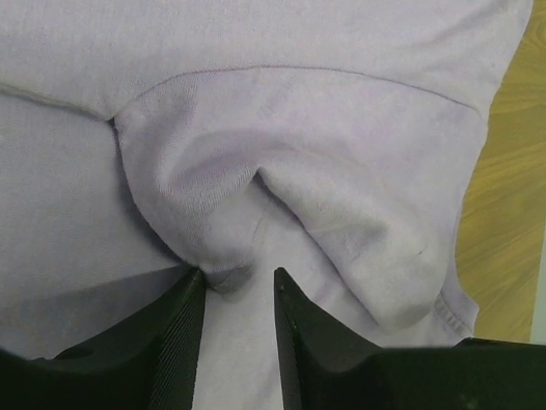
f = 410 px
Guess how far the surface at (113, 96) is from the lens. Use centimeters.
11.5 cm
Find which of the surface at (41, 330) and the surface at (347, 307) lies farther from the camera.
the surface at (347, 307)
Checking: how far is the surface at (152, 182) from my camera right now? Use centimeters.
11.7 cm
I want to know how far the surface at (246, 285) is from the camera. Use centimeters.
16.3 cm
